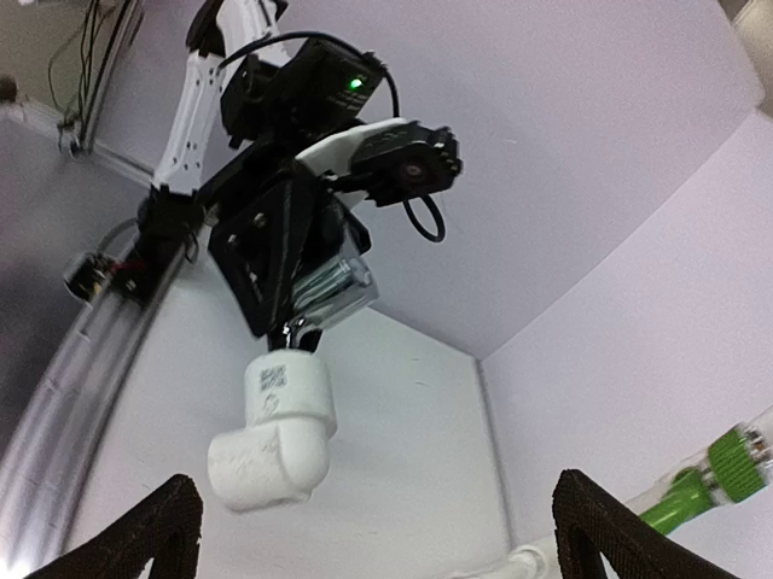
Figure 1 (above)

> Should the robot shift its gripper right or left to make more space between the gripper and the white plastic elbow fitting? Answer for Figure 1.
right
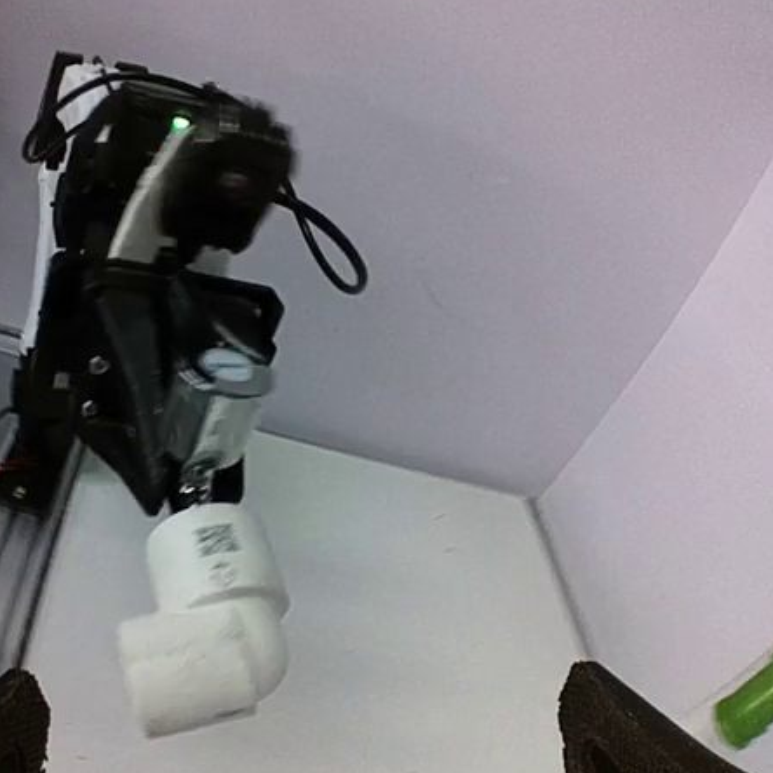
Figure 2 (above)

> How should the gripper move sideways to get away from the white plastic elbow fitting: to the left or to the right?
right
